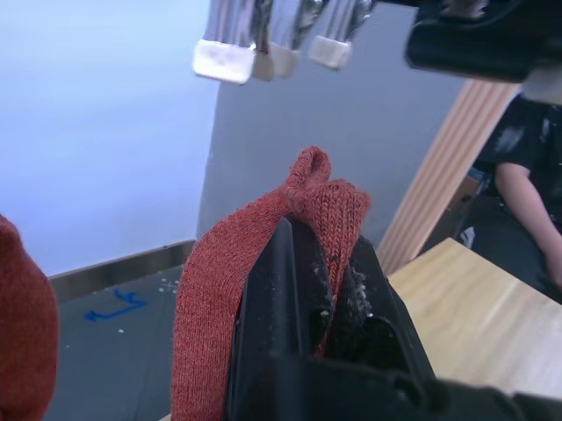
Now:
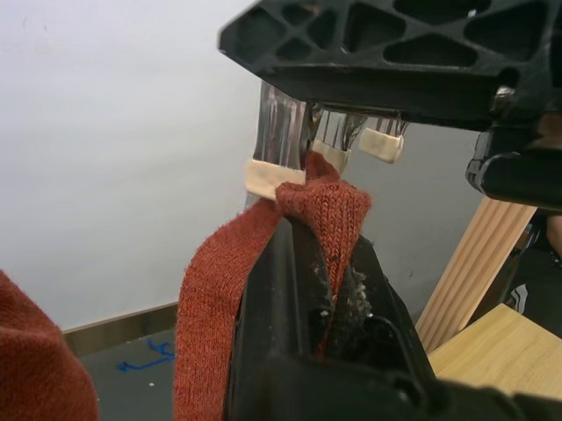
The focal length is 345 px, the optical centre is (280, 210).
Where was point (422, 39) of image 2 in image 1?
moved
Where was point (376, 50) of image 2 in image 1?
moved
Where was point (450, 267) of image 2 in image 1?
[406, 205]
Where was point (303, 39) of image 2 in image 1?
moved
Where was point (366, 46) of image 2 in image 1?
moved
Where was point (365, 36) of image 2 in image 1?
moved
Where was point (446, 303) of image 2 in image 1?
[401, 238]
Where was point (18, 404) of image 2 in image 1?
on the gripper
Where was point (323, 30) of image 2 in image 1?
moved
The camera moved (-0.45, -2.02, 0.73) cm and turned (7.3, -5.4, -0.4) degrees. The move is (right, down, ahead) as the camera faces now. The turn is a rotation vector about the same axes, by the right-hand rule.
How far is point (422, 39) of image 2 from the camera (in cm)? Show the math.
Same point in image 1: it moved, so can't triangulate
Depth ≈ 5.9 cm
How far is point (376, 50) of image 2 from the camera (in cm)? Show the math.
Same point in image 1: it moved, so can't triangulate
Depth ≈ 6.1 cm
